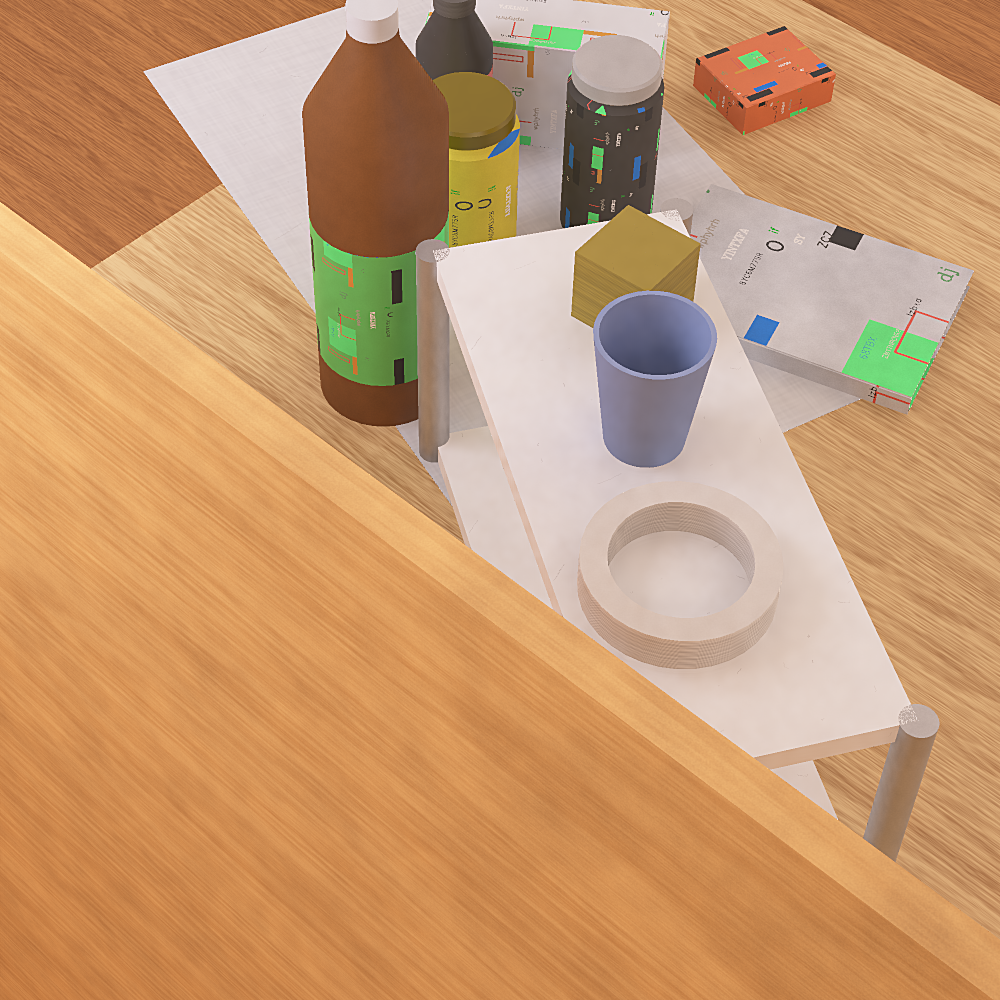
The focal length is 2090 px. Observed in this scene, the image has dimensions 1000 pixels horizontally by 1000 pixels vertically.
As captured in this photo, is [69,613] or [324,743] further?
[69,613]

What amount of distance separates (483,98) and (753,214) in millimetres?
239

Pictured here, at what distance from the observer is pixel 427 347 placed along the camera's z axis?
4.264ft

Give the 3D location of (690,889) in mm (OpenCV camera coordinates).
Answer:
(73, 148, 795)

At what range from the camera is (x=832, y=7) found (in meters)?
2.861

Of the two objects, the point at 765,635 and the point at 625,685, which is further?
the point at 765,635

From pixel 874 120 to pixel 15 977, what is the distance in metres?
0.999

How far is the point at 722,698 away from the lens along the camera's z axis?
104.5 cm

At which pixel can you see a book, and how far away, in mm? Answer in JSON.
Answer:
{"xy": [827, 297], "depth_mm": 1466}

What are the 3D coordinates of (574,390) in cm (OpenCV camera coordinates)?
(4.2, -6.2, 117.9)

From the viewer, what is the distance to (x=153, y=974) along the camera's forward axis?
1437mm

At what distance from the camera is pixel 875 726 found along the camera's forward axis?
1.036 meters

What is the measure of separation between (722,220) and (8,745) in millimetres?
622

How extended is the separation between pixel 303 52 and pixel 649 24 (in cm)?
29.2

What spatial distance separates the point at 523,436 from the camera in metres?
1.156

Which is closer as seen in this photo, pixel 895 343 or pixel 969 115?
pixel 895 343

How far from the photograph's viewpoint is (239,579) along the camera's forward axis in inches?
36.62

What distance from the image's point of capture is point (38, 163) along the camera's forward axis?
2.624 metres
